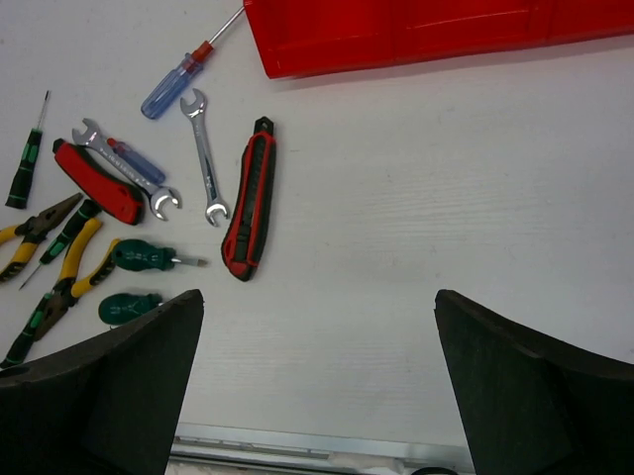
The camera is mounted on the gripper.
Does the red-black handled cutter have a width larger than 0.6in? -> Yes.
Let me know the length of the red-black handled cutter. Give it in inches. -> Around 6.1in.
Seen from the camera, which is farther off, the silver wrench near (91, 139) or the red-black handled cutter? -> The silver wrench.
